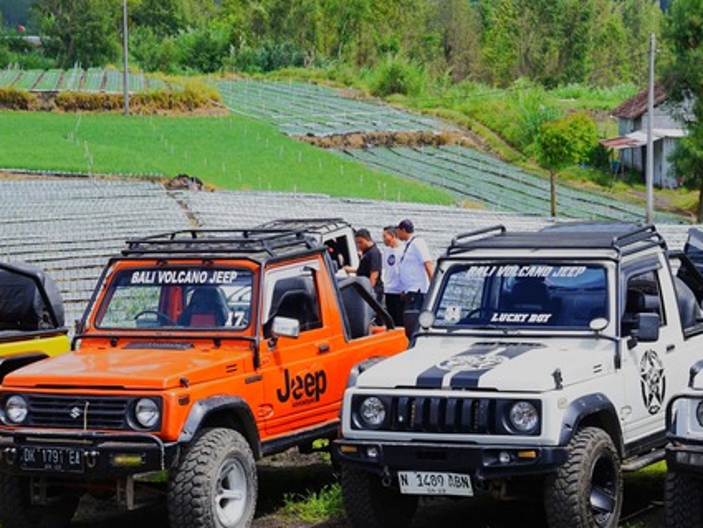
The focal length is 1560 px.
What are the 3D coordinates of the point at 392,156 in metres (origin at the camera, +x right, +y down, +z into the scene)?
(1.44, -3.76, 54.57)

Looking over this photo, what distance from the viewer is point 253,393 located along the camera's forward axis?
10.6 metres

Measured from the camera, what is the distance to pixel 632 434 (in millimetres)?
10660

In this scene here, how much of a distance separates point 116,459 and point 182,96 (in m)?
51.4

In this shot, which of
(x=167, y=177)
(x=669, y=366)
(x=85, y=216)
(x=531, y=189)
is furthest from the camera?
(x=531, y=189)

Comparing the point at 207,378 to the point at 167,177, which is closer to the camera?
the point at 207,378

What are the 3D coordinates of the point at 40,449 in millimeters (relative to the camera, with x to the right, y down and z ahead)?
(-1992, 1189, 9864)

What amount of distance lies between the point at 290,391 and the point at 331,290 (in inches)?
39.1

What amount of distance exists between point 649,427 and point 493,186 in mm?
39093

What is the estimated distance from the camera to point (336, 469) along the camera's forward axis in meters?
12.5

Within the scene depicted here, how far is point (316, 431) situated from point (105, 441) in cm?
200

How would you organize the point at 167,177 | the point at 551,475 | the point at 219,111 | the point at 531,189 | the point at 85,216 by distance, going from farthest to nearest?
the point at 219,111 → the point at 531,189 → the point at 167,177 → the point at 85,216 → the point at 551,475

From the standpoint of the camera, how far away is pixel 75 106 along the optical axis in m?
59.0

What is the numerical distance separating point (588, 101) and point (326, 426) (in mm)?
68046

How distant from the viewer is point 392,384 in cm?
991

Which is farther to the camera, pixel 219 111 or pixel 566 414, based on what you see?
pixel 219 111

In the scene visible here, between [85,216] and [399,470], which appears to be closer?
[399,470]

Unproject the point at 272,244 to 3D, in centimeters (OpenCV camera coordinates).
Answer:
(-58, -15, 1136)

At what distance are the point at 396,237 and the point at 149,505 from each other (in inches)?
189

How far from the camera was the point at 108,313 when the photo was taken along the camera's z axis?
11220 millimetres

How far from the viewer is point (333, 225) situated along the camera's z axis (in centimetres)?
1436

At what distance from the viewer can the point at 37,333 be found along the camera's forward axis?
502 inches

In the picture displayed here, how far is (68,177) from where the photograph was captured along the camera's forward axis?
35833 millimetres
